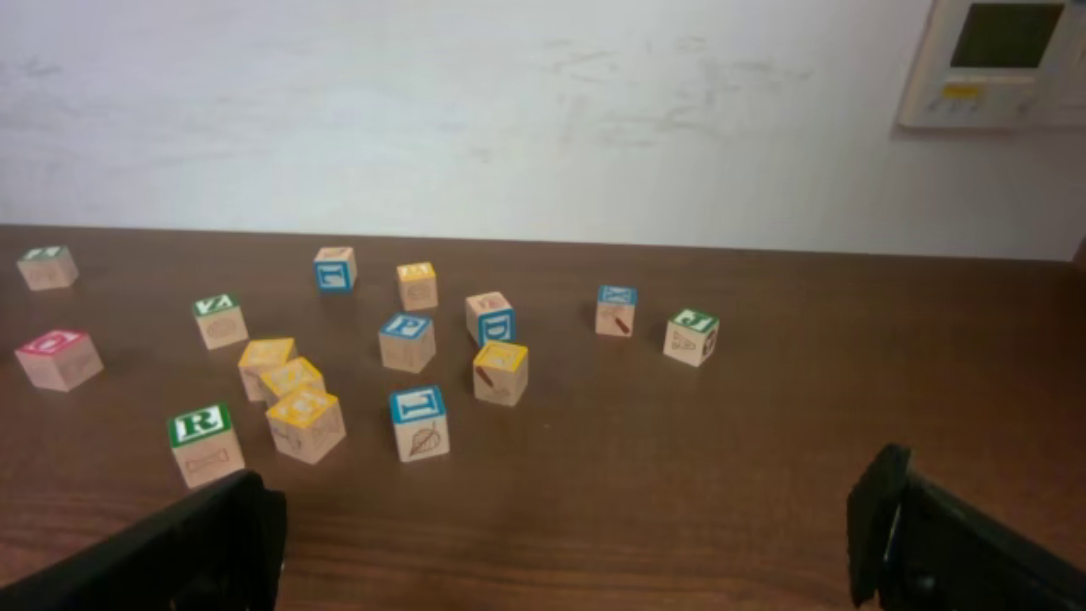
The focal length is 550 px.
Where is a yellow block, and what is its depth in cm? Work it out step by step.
Position in the image: (503, 355)
Edge pixels: (480, 352), (522, 359)
Size in the image = √((522 − 480)² + (359 − 352)²) = 43 px
Real size ≈ 2.9 cm
Distance = focal length × real size ÷ size in the image = 550 × 2.9 ÷ 43 = 37.1 cm
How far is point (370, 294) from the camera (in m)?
0.515
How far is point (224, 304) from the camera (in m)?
0.433
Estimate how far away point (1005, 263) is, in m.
0.608
